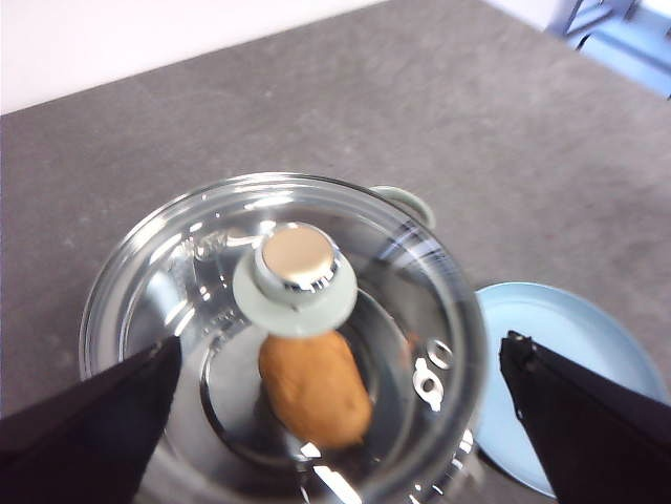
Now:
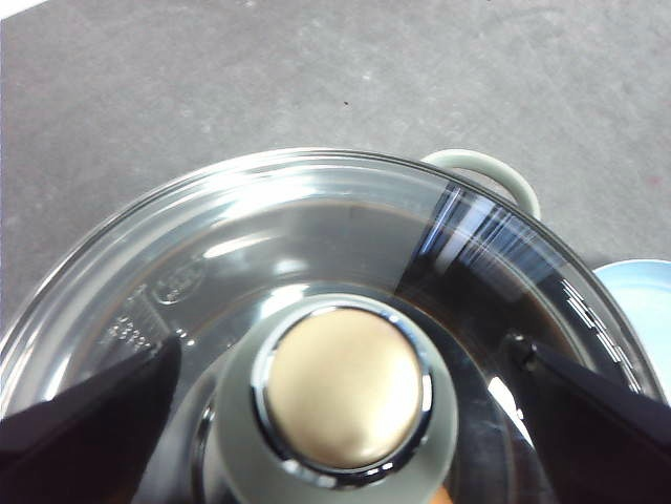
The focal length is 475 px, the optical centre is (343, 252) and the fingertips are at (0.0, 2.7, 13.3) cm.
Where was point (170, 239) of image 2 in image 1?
[210, 215]
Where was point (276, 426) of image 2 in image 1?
[268, 267]
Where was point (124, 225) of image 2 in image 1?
[185, 203]
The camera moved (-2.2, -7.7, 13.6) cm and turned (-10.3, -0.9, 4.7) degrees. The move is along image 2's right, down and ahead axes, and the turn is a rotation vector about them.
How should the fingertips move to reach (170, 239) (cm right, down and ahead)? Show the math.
In image 1: (210, 215)
Lens distortion: small
With the camera's turn undone = (210, 215) rotated by (10.3, 0.9, -4.7) degrees = (208, 139)
Parallax in y = 139 − 239 = -100 px
Pixels from centre = 139 − 252 = -113 px
Depth = (focal length × move down − pixels from centre × move ahead) ÷ parallax = (475 × (-7.7) − (-113) × 13.6) ÷ (-100) = (-3657.5 − (-1536.8)) ÷ (-100) = -2120.7 ÷ (-100) = 21.2 cm
Right of the camera = (x − centre x) × depth ÷ focal length = (170 − 343) × 21.2 ÷ 475 = -7.7 cm
Down from the camera = (y − centre y) × depth ÷ focal length = (239 − 252) × 21.2 ÷ 475 = -0.6 cm
From the fingertips = (right, down, depth) − fingertips = (-7.7, -0.6, 21.2) − (0.0, 2.7, 13.3) = (-7.7, -3.3, 7.9) cm
Between the fingers? no
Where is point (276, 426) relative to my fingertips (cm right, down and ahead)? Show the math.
In image 1: (268, 267)
Lens distortion: small
With the camera's turn undone = (268, 267) rotated by (10.3, 0.9, -4.7) degrees = (273, 187)
Parallax in y = 187 − 426 = -239 px
Pixels from centre = 187 − 252 = -65 px
Depth = (focal length × move down − pixels from centre × move ahead) ÷ parallax = (475 × (-7.7) − (-65) × 13.6) ÷ (-239) = (-3657.5 − (-884)) ÷ (-239) = -2773.5 ÷ (-239) = 11.6 cm
Right of the camera = (x − centre x) × depth ÷ focal length = (276 − 343) × 11.6 ÷ 475 = -1.6 cm
Down from the camera = (y − centre y) × depth ÷ focal length = (426 − 252) × 11.6 ÷ 475 = 4.2 cm
From the fingertips = (right, down, depth) − fingertips = (-1.6, 4.2, 11.6) − (0.0, 2.7, 13.3) = (-1.6, 1.5, -1.7) cm
Between the fingers? yes
